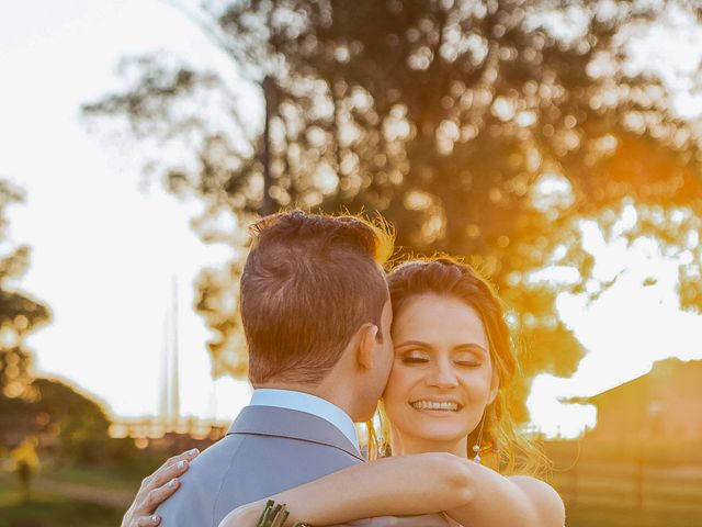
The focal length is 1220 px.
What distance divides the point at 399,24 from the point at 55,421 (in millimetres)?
33507

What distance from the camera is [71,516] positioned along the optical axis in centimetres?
2881

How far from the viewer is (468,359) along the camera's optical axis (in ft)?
13.7

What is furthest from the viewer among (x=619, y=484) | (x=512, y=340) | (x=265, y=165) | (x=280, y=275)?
(x=619, y=484)

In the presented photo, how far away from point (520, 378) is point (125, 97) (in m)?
25.8

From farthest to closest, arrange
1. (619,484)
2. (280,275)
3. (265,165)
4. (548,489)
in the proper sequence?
(619,484)
(265,165)
(548,489)
(280,275)

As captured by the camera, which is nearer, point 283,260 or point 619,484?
point 283,260

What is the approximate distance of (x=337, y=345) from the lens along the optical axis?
9.44ft

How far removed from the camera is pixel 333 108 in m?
28.2

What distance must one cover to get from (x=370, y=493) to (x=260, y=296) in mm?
542

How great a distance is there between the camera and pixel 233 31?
2877cm

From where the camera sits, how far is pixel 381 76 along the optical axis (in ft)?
88.1

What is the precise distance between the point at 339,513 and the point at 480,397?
1.57 metres

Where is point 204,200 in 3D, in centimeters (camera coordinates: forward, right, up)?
(2970, -355, 153)

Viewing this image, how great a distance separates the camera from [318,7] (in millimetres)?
27766

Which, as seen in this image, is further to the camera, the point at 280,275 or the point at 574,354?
the point at 574,354

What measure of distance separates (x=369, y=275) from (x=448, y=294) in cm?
147

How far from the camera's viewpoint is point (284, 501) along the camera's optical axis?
8.79 feet

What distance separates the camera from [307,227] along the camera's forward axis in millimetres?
2986

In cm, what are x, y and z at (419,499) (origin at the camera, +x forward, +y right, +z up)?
(275, 15, -53)

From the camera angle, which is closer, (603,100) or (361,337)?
(361,337)

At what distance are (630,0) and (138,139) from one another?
12124mm

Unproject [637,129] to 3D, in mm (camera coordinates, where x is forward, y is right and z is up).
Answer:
(26953, 6313, 2957)
